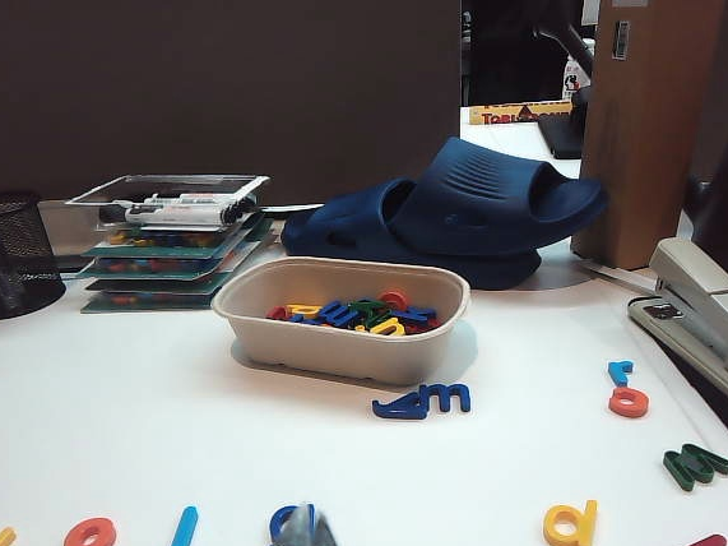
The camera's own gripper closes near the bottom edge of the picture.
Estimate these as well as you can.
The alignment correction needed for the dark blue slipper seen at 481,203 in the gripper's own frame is 10.1 centimetres right and 10.4 centimetres down.
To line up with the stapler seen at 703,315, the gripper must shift right.
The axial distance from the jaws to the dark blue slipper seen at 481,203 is 40.7 centimetres.
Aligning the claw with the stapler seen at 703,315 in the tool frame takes 23.1 centimetres right and 12.9 centimetres down.
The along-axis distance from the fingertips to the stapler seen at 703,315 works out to 27.2 centimetres.
